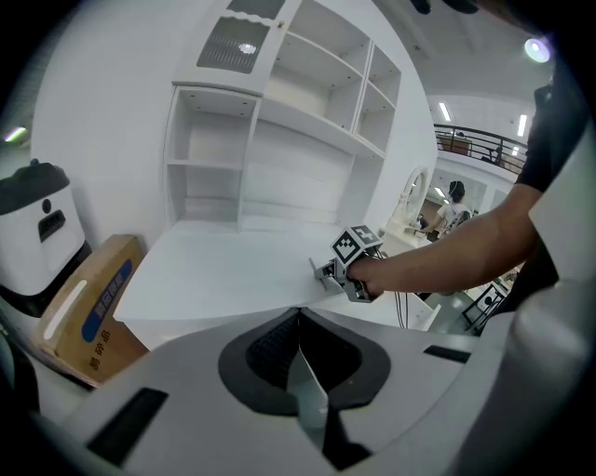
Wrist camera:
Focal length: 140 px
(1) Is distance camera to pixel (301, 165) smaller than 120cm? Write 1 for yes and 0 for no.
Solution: 1
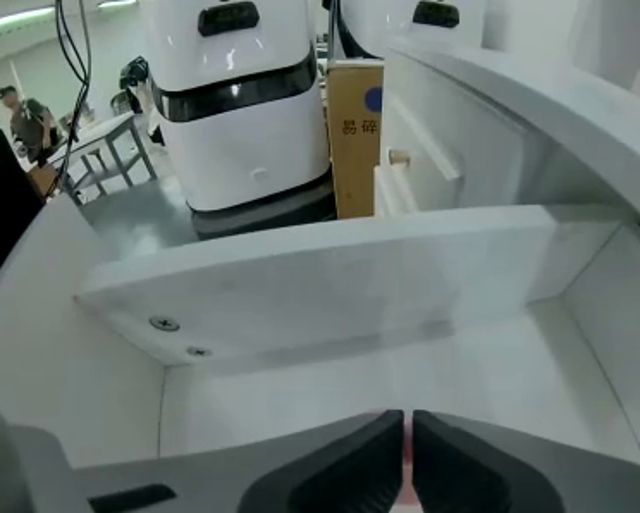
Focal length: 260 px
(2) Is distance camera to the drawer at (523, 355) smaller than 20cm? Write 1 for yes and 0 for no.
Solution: 1
